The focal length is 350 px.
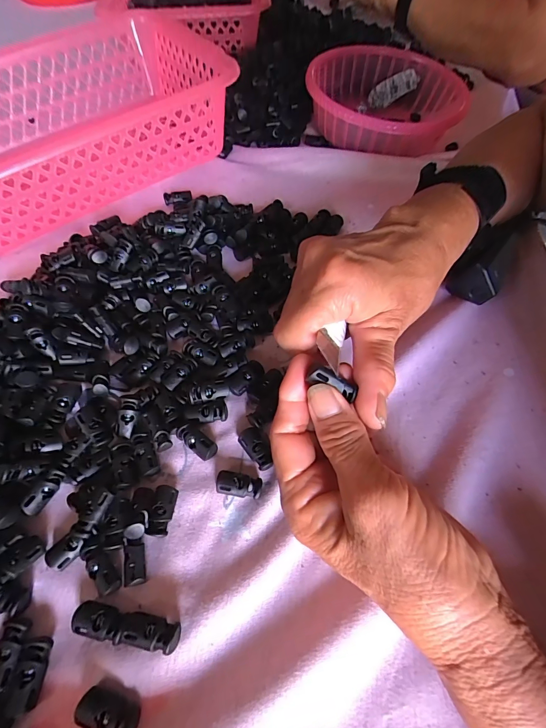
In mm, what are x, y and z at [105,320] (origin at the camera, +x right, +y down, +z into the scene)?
(-126, -32, 261)

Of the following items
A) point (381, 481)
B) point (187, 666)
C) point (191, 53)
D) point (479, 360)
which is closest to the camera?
point (381, 481)

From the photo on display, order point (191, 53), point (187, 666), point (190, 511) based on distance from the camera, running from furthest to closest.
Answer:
point (191, 53) → point (190, 511) → point (187, 666)

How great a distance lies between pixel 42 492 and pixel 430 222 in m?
0.288

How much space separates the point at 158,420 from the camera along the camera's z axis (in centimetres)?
22.8

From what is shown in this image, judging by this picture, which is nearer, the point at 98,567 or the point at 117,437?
the point at 98,567

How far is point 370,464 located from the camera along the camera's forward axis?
155mm

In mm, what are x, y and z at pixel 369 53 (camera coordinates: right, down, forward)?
(110, -356, 399)

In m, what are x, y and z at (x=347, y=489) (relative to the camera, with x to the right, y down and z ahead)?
(0.033, 0.055, 0.154)

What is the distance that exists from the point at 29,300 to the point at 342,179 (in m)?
0.307

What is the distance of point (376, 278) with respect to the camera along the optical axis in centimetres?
18.5

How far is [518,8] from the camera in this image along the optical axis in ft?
1.397

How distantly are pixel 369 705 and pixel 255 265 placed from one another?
0.287 metres

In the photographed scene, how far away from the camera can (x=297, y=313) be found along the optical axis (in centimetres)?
18.7

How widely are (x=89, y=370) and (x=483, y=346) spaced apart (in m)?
0.293

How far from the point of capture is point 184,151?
0.333 metres

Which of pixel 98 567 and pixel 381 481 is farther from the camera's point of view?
pixel 98 567

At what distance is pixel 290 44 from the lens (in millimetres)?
441

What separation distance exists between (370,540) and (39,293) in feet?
0.884

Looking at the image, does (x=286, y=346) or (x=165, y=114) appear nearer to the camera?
(x=286, y=346)

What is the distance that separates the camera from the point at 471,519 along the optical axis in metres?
0.203

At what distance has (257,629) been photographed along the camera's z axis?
0.595 ft

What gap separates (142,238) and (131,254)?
2.5cm
